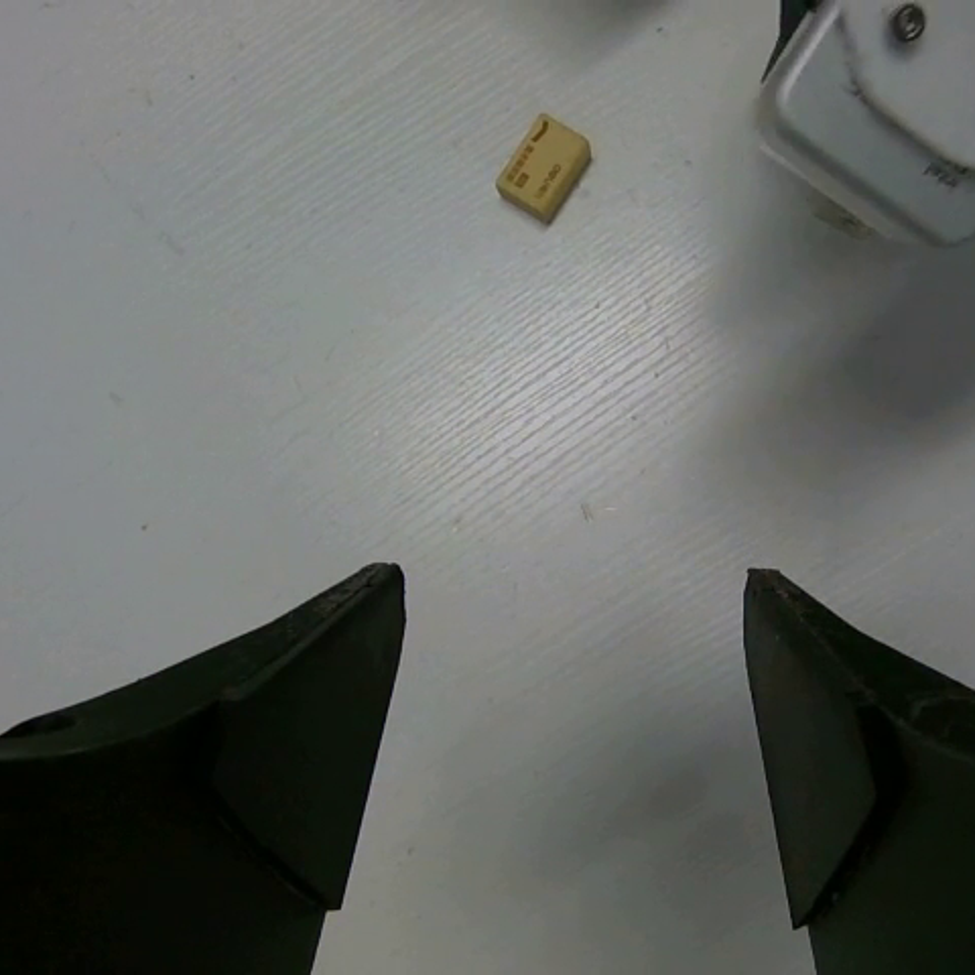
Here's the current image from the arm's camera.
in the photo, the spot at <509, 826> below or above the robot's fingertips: below
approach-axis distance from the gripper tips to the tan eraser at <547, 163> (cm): 20.0
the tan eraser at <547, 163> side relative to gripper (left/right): left
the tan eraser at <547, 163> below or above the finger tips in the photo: above
